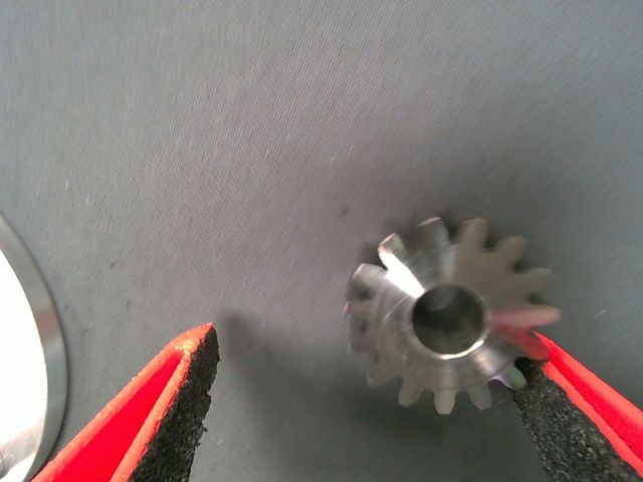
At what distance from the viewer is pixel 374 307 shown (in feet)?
0.290

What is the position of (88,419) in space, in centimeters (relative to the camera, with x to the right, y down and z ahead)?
(-7.4, 5.4, 12.1)

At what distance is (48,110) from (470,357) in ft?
0.406

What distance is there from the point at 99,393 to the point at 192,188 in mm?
71

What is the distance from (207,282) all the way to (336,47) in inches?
2.75

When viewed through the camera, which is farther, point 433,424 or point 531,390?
point 433,424

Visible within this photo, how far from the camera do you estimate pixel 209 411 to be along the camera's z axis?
0.116 meters

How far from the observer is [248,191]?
0.336ft

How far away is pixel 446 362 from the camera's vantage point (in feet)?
0.266

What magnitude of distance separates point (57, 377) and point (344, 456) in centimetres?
8.8

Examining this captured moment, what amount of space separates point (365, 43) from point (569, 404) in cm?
8.9

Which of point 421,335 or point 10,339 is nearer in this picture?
point 421,335

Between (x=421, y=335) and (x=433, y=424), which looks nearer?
(x=421, y=335)

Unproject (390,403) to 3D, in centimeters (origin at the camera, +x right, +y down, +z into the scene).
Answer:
(1.9, 4.4, 10.9)

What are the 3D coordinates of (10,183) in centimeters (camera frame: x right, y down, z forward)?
(-8.9, -1.8, 10.9)

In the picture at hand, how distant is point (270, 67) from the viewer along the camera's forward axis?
0.096 m

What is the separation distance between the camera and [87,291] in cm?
11.2

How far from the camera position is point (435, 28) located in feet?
0.298

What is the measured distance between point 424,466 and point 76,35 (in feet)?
0.496

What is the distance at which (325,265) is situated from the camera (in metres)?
0.104

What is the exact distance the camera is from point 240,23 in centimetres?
9.5
